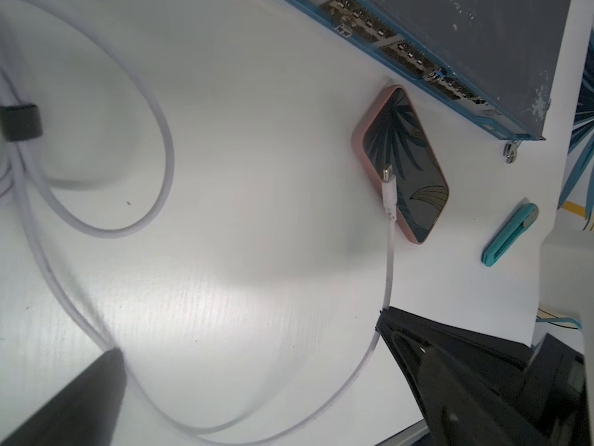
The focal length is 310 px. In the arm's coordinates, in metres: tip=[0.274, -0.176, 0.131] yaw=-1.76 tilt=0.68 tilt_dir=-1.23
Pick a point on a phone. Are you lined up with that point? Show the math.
Phone: pixel (389, 140)
Spot straight below the gripper: (166, 251)
Gap right in the picture: about 0.194 m
Gap up in the picture: about 0.062 m
Picture right, in the arm's axes = (cos(yaw), sin(yaw)) = (cos(-1.76), sin(-1.76)) = (-0.188, -0.982)
Picture up, in the arm's axes = (-sin(yaw), cos(yaw)) = (0.982, -0.188)
Move = gap right * picture right + gap up * picture up = 0.194 * (-0.188, -0.982) + 0.062 * (0.982, -0.188) = (0.024, -0.202) m
Goal = tip + move = (0.274, -0.176) + (0.024, -0.202) = (0.298, -0.378) m
Distance to move = sqrt(0.024^2 + (-0.202)^2) = 0.203 m
Lined up (within 0.02 m)? 0.203 >= 0.02, so no
